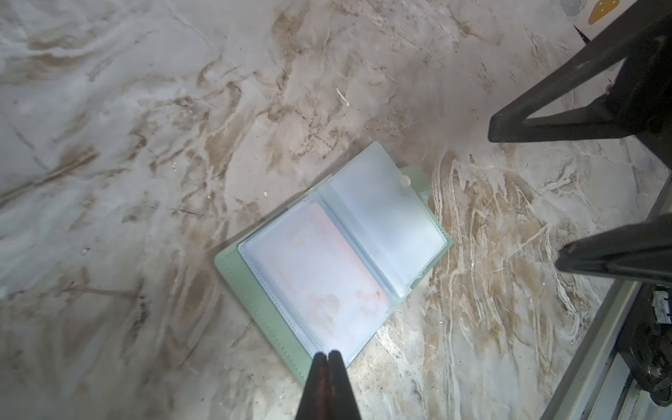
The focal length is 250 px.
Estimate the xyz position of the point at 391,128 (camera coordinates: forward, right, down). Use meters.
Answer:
(0.239, 0.050, -0.069)

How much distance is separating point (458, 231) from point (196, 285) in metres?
0.21

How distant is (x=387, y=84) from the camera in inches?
9.94

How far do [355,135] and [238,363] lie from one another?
0.18 metres

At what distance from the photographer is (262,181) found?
17.9cm

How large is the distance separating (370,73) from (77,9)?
216 mm

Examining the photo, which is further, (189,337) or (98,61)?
(98,61)

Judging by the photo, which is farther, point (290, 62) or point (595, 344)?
point (595, 344)

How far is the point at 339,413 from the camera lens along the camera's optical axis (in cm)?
6.4

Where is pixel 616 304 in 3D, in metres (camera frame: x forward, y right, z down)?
(0.290, 0.312, 0.098)

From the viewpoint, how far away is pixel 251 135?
0.19 metres

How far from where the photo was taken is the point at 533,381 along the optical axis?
21.9cm

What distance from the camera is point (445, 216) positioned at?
0.764ft

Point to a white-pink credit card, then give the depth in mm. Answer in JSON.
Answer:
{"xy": [322, 276], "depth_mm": 165}

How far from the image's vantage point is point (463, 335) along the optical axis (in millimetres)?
206

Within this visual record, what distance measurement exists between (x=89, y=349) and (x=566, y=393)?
364 mm

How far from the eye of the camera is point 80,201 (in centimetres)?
13.7

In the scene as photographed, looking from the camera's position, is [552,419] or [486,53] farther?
[486,53]
